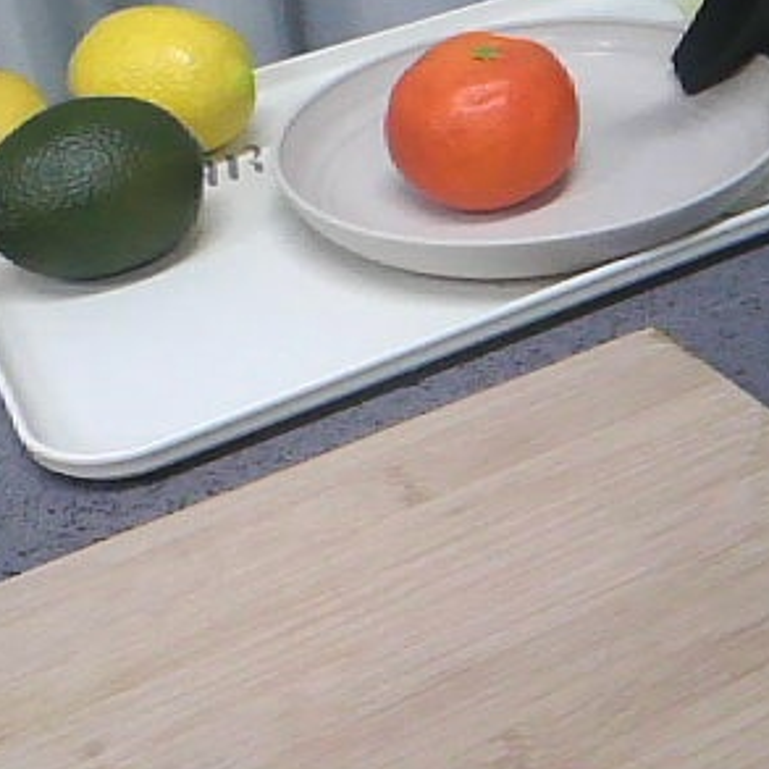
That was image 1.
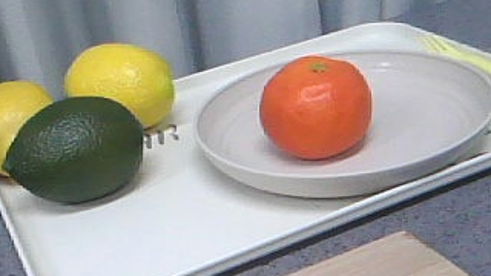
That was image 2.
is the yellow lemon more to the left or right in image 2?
left
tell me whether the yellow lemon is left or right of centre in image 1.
left
